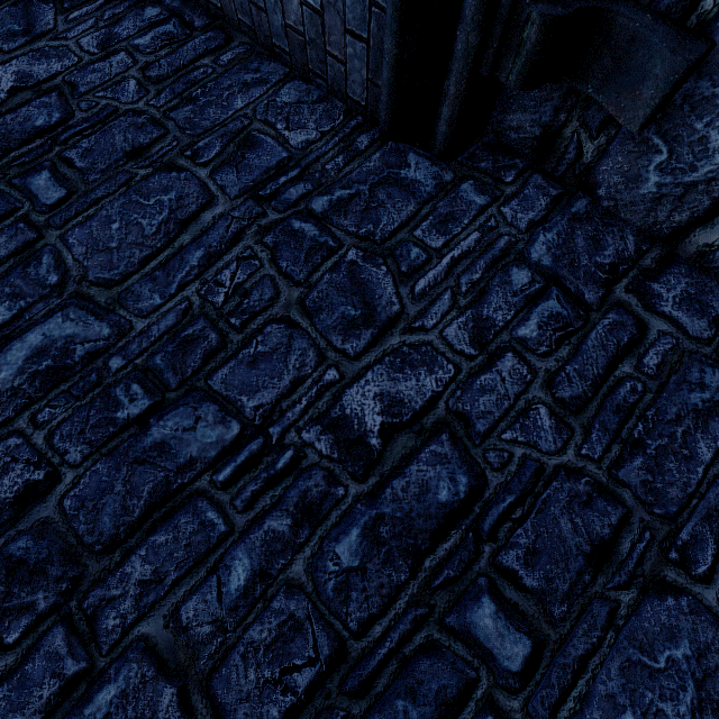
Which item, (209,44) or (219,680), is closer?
(219,680)

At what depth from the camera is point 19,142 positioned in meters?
2.42

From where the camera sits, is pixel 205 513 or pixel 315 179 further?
pixel 315 179

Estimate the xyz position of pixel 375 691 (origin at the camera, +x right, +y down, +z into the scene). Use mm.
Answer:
(68, 1382, 1496)

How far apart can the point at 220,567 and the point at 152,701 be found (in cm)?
53

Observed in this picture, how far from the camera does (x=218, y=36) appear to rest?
278 centimetres

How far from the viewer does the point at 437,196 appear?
2.32 meters

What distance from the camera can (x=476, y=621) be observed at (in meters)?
1.58

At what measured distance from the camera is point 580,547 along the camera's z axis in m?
1.68

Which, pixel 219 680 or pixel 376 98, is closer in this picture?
pixel 219 680

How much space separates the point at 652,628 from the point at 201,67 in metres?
4.29

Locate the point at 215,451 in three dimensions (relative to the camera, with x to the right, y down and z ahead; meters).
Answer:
(-0.72, 0.46, 1.80)

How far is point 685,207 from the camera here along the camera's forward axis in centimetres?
200

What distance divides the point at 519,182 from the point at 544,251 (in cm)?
53

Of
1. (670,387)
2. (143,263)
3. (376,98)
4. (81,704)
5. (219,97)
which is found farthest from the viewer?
(219,97)

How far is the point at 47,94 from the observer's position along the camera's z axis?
257 cm

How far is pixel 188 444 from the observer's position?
1.81 meters

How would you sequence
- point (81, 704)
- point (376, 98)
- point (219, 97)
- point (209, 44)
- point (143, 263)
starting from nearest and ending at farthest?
point (81, 704) < point (143, 263) < point (376, 98) < point (219, 97) < point (209, 44)

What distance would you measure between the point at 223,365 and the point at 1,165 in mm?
2114

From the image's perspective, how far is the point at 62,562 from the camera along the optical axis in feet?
5.36

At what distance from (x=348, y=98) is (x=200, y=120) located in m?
1.04

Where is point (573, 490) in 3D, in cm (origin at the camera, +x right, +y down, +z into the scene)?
(105, 64, 176)

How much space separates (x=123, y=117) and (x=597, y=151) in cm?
310
